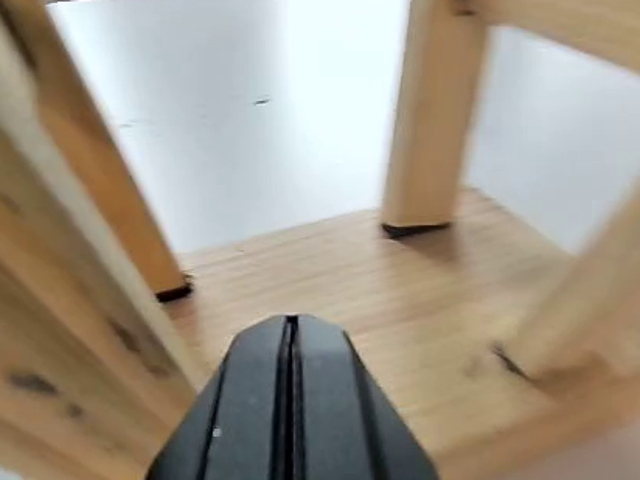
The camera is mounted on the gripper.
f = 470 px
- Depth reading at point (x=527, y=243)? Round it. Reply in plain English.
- Seen from the camera, point (x=527, y=243) lies at a depth of 25 cm.
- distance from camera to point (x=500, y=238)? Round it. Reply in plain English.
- Point (x=500, y=238) lies at roughly 25 cm from the camera.
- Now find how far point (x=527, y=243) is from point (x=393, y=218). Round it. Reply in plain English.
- Point (x=393, y=218) and point (x=527, y=243) sit about 7 cm from each other.
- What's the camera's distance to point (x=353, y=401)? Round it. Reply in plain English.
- Measured from the camera, point (x=353, y=401) is 7 cm away.
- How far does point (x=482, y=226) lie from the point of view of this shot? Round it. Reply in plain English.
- From where the picture was taken, point (x=482, y=226) is about 26 cm away.
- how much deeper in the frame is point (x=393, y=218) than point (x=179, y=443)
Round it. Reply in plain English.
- Compared with point (x=179, y=443), point (x=393, y=218) is farther from the lens by 19 cm.
